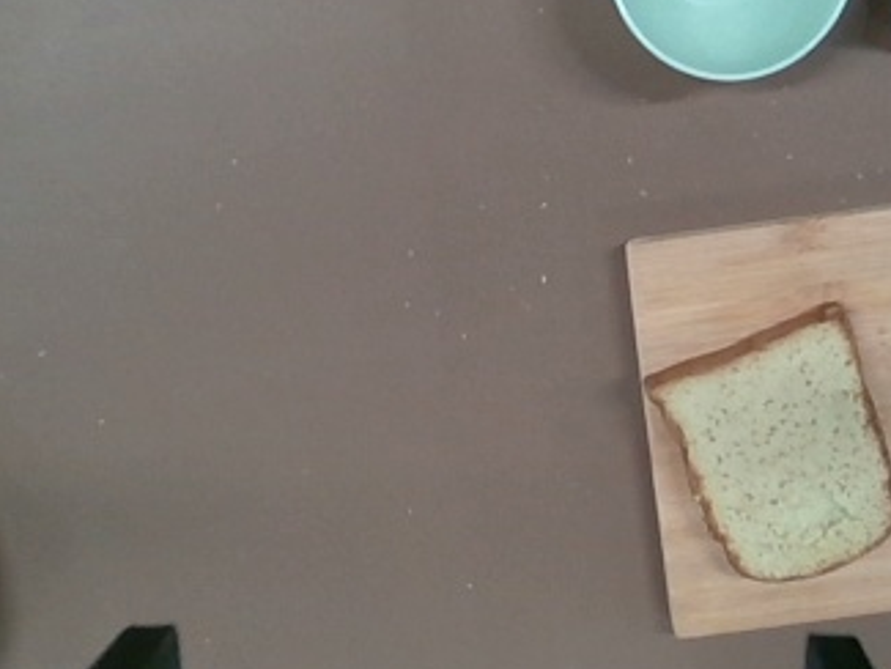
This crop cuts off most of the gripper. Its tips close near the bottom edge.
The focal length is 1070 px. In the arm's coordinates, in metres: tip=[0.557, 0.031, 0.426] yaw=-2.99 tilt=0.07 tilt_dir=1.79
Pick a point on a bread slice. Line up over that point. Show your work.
Bread slice: pixel (774, 426)
Where the gripper would land: (540, 241)
Gap right in the image: about 0.127 m
Gap up in the image: about -0.101 m
Image right, in the arm's axes = (cos(yaw), sin(yaw)) = (cos(-2.99), sin(-2.99)) = (-0.989, -0.151)
Image up, in the arm's axes = (-sin(yaw), cos(yaw)) = (0.151, -0.989)
Move = gap right * image right + gap up * image up = 0.127 * (-0.989, -0.151) + (-0.101) * (0.151, -0.989) = (-0.141, 0.081) m
Target = tip + move = (0.557, 0.031) + (-0.141, 0.081) = (0.416, 0.112) m
Distance to move = sqrt((-0.141)^2 + 0.081^2) = 0.163 m
Lined up to begin with (within 0.02 m)? 0.163 >= 0.02, so no
